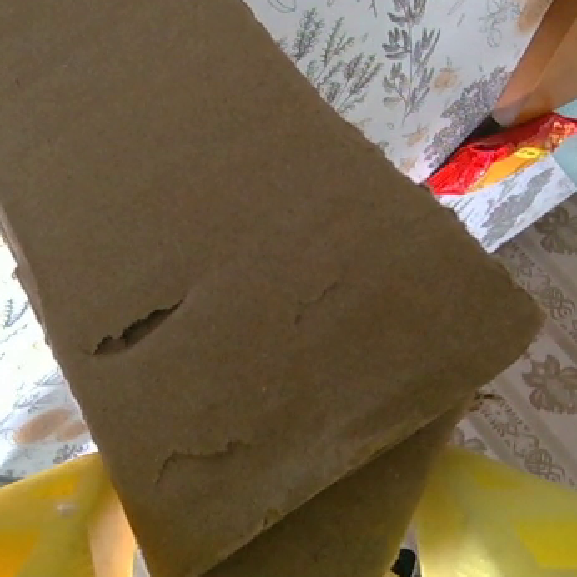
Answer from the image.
What's the move from fingertips to the cardboard at column 262, row 307, per gripper axis in millimeters? Positive means right and up and forward. (-1, 28, 3)
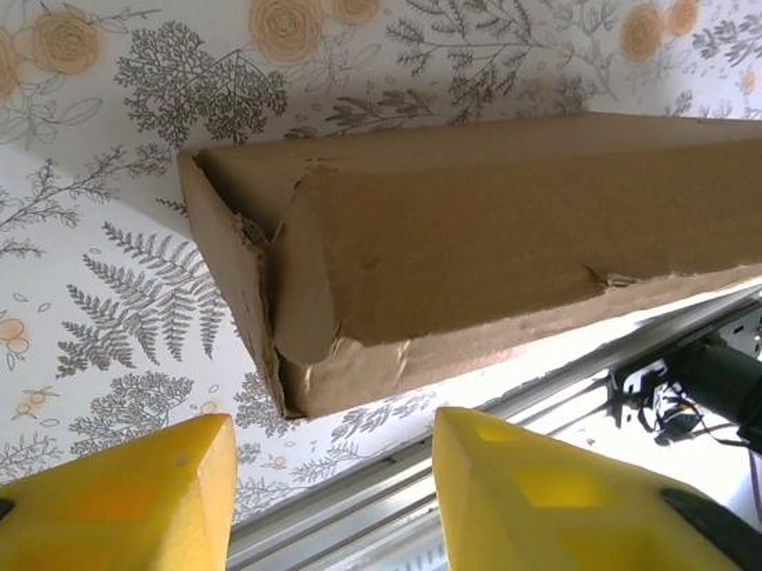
What's the move from fingertips to the box at column 383, row 264, per gripper axis in millimeters? Count right and up and forward as positive. (12, 8, 49)
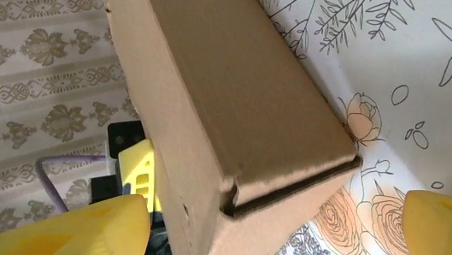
What's the move from fingertips to the cardboard at column 255, row 150, per gripper axis in millimeters? Use signs: + is right and up and forward. (-6, 13, 9)
